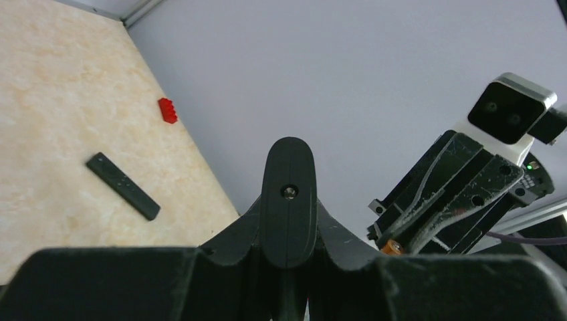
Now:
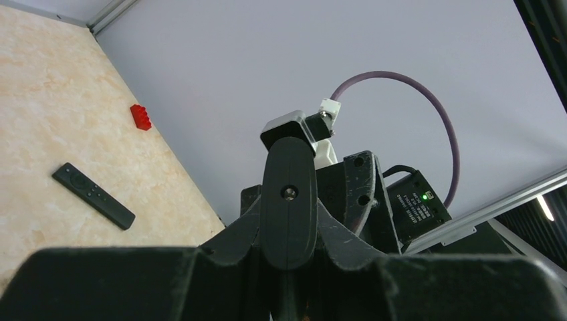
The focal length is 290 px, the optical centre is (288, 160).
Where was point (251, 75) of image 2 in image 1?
[277, 72]
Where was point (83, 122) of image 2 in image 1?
[115, 113]
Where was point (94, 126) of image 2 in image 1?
[124, 117]
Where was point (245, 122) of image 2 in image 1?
[269, 120]
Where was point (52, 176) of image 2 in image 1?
[86, 164]
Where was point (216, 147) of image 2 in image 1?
[239, 143]
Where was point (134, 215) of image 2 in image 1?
[159, 206]
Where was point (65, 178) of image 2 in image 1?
[98, 167]
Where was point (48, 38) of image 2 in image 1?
[85, 30]
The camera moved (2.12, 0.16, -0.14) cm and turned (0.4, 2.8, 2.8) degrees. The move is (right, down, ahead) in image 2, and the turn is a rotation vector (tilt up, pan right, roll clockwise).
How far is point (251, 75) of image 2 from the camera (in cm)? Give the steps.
In image 1: (277, 72)
Lens distortion: small
With the camera's turn undone = (277, 72) rotated by (-0.4, -2.8, -2.8) degrees = (259, 75)
Parallax in x = 259 - 251 = 8 px, too small to triangulate
Depth by eye ~ 80.1 cm
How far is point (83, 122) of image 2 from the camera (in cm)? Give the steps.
In image 1: (115, 113)
Lens distortion: small
With the camera's turn undone = (115, 113) rotated by (-0.4, -2.8, -2.8) degrees = (93, 123)
Parallax in x = 93 - 83 = 10 px
Pixels from centre = 93 - 288 = -195 px
Depth = (focal length * move right - pixels from centre * move ahead) / parallax = (290 * 2.12 - (-195) * (-0.14)) / 10 = (614.8 - 27.3) / 10 = 587.5 / 10 = 58.8 cm
